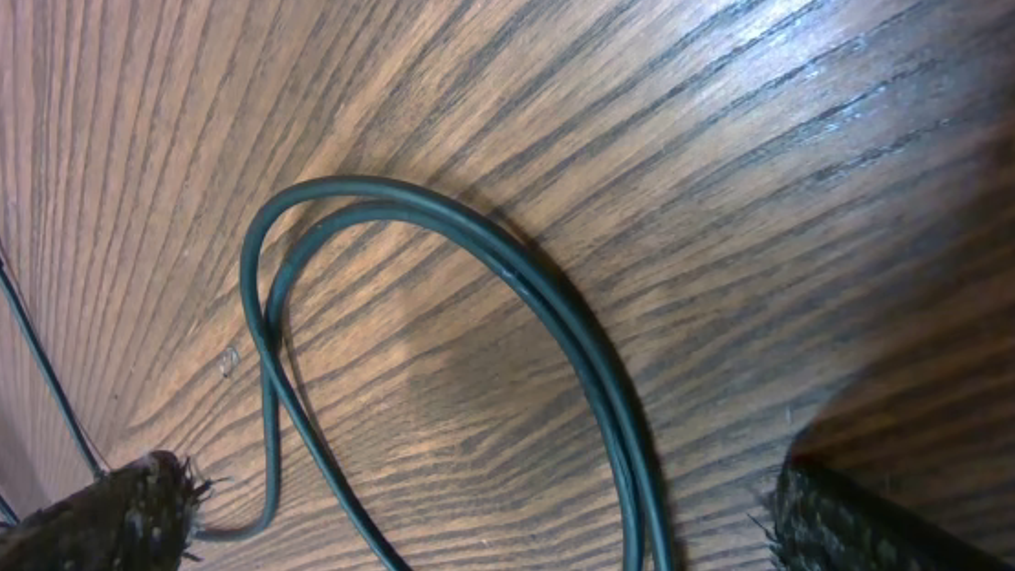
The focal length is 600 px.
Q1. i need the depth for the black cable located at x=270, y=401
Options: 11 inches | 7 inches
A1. 7 inches

